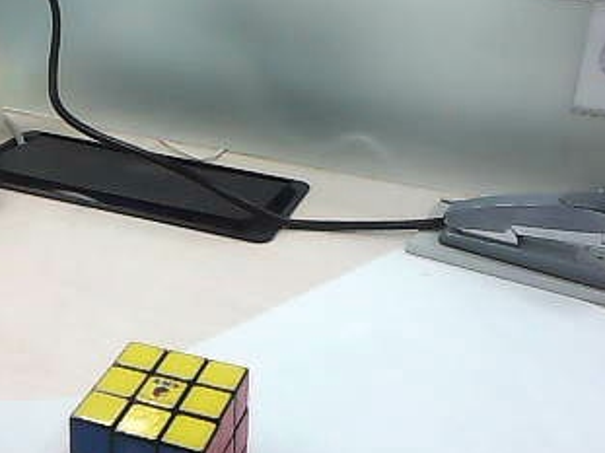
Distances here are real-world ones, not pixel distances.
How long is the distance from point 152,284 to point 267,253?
3.43 inches

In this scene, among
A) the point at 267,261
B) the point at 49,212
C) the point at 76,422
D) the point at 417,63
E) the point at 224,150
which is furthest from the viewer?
the point at 224,150

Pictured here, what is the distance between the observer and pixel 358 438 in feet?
1.46

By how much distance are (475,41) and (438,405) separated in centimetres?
30.3

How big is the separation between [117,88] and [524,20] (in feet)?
1.16

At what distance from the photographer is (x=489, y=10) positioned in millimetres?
650

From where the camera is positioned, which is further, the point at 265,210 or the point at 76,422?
the point at 265,210

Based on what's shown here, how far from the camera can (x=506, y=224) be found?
0.61 meters

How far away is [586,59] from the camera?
2.099 ft

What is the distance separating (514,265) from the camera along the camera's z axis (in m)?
0.61

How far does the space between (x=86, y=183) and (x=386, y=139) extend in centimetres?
24.3

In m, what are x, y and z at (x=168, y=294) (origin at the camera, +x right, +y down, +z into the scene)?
(-0.083, 0.042, 0.548)

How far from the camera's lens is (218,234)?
24.59 inches

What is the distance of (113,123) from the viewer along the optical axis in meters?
0.79

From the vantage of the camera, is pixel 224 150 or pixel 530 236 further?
pixel 224 150

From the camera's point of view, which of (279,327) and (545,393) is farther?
(279,327)

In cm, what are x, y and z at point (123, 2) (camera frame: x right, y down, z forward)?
(-15.3, -19.2, 73.7)

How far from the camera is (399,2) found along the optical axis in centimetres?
67.0

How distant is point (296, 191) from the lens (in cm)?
69.2

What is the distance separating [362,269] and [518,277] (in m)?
0.10

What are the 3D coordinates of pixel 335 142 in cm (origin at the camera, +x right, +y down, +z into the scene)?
(2.8, -7.0, 73.9)

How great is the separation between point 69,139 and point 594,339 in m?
0.45

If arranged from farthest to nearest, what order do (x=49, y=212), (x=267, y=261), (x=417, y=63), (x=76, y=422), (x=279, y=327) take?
(x=417, y=63) → (x=49, y=212) → (x=267, y=261) → (x=279, y=327) → (x=76, y=422)
